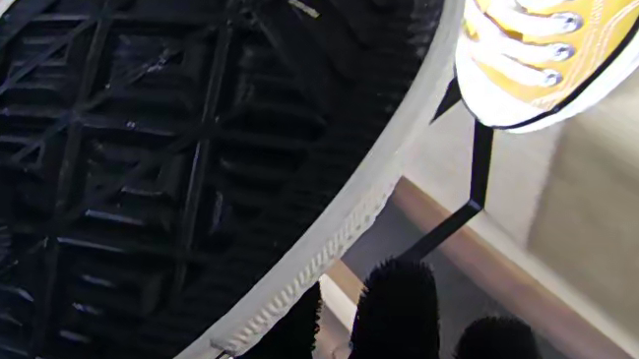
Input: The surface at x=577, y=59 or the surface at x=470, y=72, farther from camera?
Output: The surface at x=470, y=72.
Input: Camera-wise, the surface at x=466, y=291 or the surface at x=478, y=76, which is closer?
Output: The surface at x=478, y=76.
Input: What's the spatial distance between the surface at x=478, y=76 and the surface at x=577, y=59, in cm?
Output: Roughly 5.3 cm.
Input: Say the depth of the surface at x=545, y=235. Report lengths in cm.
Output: Roughly 47.8 cm.
